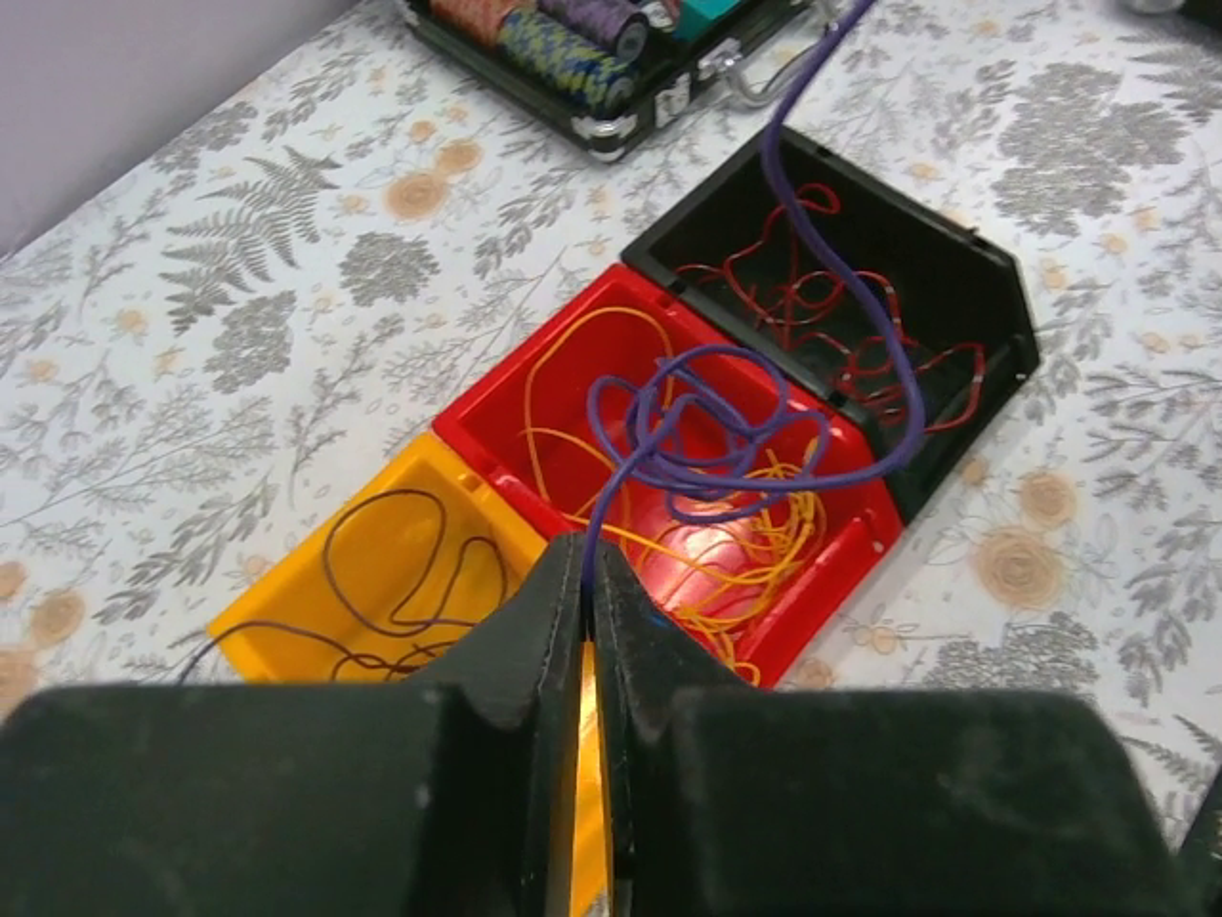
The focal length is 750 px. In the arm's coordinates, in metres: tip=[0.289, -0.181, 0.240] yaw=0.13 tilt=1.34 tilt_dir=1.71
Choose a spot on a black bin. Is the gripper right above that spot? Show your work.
Black bin: at (957, 285)
Spot straight below the gripper: (620, 715)
Offset right in the image ≈ 0.170 m
Offset up in the image ≈ 0.194 m
Image right, in the arm's axes = (cos(yaw), sin(yaw)) = (cos(0.13), sin(0.13)) = (0.992, 0.130)
Image up, in the arm's axes = (-sin(yaw), cos(yaw)) = (-0.130, 0.992)
Move = offset right × image right + offset up × image up = 0.170 × (0.992, 0.130) + 0.194 × (-0.130, 0.992) = (0.143, 0.215) m
New position = tip + move = (0.289, -0.181) + (0.143, 0.215) = (0.432, 0.034) m
Length of the move = √(0.143² + 0.215²) = 0.258 m
Lined up (within 0.02 m)? 0.258 ≥ 0.02, so no
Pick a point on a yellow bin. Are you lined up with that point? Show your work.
Yellow bin: at (417, 543)
Spot straight below the gripper: (620, 715)
Offset right in the image ≈ -0.094 m
Offset up in the image ≈ 0.074 m
Image right, in the arm's axes = (cos(yaw), sin(yaw)) = (cos(0.13), sin(0.13)) = (0.992, 0.130)
Image up, in the arm's axes = (-sin(yaw), cos(yaw)) = (-0.130, 0.992)
Move = offset right × image right + offset up × image up = -0.094 × (0.992, 0.130) + 0.074 × (-0.130, 0.992) = (-0.103, 0.061) m
New position = tip + move = (0.289, -0.181) + (-0.103, 0.061) = (0.186, -0.120) m
Length of the move = √((-0.103)² + 0.061²) = 0.120 m
Lined up (within 0.02 m)? 0.120 ≥ 0.02, so no
